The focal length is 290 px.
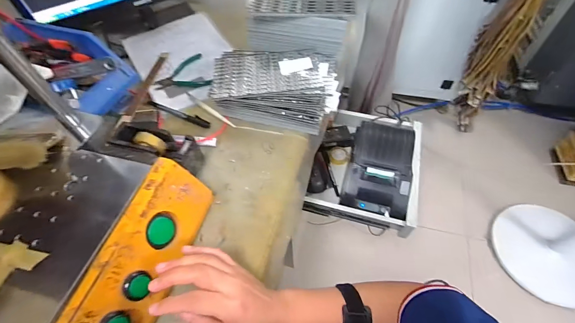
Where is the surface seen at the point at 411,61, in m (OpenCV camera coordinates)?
(0.610, -0.491, 1.411)

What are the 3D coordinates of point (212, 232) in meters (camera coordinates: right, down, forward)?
(-0.110, 0.104, 0.420)

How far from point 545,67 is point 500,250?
2.801 feet

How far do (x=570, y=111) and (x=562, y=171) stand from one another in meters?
0.254

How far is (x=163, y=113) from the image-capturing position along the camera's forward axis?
54.9 cm

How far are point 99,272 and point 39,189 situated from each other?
0.532 ft

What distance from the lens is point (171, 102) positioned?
57.1 cm

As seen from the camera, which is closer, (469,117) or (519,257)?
(519,257)

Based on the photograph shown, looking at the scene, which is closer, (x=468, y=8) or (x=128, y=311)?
(x=128, y=311)

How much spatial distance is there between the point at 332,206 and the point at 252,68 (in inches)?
13.02

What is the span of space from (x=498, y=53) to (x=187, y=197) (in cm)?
113.9

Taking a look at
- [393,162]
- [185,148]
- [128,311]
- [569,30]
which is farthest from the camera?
[569,30]

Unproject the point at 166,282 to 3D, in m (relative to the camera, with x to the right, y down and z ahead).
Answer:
(-0.124, 0.123, 0.292)

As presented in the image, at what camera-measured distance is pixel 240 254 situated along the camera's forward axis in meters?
0.401

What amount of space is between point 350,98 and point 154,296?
1139mm

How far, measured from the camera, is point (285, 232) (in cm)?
44.6

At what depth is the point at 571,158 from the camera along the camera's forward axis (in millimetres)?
1199

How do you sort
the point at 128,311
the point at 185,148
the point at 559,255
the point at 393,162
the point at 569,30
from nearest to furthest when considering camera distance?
the point at 128,311
the point at 185,148
the point at 393,162
the point at 559,255
the point at 569,30

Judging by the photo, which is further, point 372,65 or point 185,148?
point 372,65

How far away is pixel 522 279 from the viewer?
3.380ft

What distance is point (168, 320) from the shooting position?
35.2 cm

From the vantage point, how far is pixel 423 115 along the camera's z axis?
1453mm

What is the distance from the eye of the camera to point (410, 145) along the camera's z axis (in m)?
0.624
